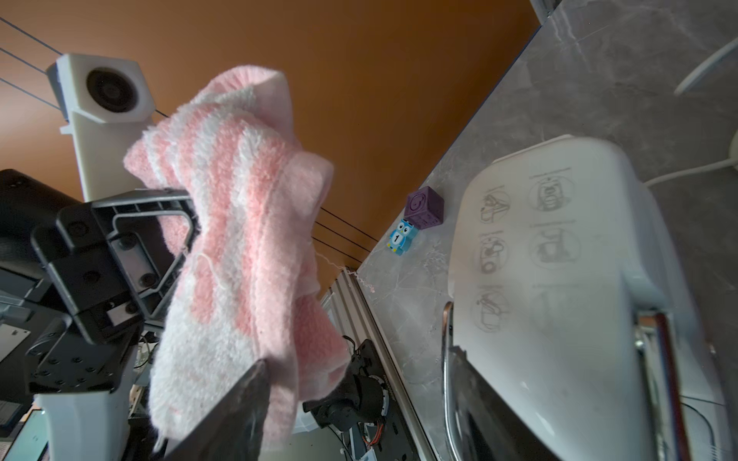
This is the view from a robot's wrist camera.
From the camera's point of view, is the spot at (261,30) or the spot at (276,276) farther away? the spot at (261,30)
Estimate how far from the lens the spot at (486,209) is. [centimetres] 17.8 cm
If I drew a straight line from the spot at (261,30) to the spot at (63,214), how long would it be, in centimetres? 42.4 cm
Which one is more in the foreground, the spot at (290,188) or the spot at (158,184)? the spot at (290,188)
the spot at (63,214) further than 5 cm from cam yep
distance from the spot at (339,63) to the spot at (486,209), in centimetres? 44.1 cm
